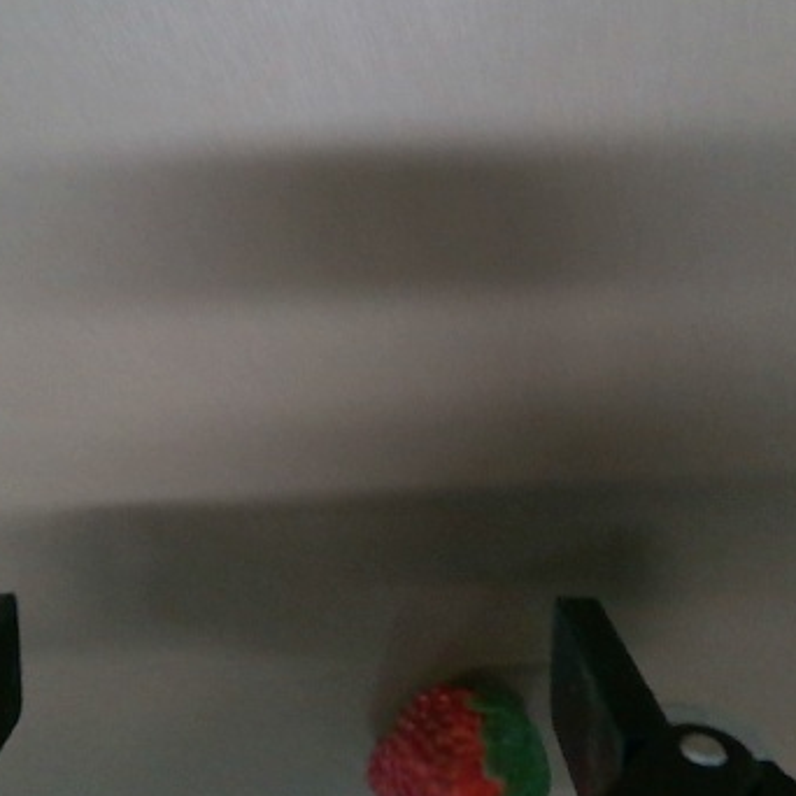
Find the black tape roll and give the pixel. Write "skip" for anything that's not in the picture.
skip
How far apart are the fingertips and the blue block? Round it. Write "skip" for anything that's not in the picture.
skip
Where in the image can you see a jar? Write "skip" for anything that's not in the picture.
skip
